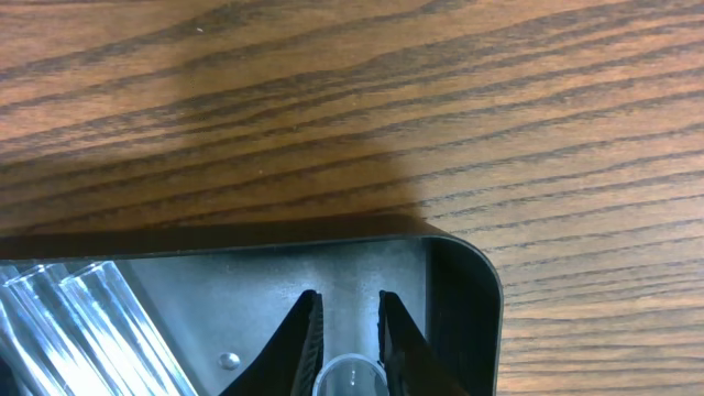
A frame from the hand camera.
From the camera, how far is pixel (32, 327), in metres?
about 0.132 metres
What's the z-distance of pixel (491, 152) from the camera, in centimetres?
about 13.7 centimetres
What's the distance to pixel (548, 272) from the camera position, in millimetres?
about 150 millimetres
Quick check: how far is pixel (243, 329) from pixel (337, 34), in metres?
about 0.119 metres
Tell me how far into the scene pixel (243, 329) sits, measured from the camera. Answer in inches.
about 5.7 inches
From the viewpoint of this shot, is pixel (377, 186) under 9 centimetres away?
no
